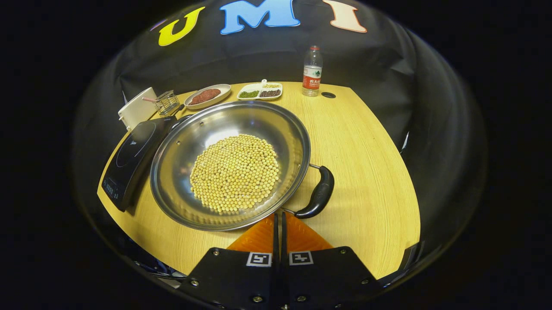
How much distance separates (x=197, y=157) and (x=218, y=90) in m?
0.437

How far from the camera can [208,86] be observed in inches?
23.36

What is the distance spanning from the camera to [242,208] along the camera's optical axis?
0.186m

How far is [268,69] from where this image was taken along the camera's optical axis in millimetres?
516

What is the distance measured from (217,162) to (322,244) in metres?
0.224

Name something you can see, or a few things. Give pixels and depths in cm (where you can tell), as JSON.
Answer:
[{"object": "induction cooktop", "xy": [134, 159]}, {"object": "bottle", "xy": [312, 71], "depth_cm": 35.9}, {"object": "table", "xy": [367, 142], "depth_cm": 28.4}, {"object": "divided dish", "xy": [260, 91], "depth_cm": 45.9}, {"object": "pot", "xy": [230, 163], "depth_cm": 23.8}]

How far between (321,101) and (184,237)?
552 mm

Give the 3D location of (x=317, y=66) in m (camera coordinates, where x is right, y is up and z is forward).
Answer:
(0.131, 0.338, 0.344)

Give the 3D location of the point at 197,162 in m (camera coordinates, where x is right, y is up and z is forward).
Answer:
(-0.155, -0.008, 0.241)

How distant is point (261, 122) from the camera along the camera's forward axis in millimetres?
263

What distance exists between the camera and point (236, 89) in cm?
52.7

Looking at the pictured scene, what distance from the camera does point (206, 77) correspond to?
21.49 inches

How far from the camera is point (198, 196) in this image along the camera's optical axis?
0.642 ft

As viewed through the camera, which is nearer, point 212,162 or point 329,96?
point 212,162

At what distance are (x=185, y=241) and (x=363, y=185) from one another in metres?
0.337

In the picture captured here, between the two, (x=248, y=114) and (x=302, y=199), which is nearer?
(x=302, y=199)

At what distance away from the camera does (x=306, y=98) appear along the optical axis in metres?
0.438

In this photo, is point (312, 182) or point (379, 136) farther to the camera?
point (379, 136)
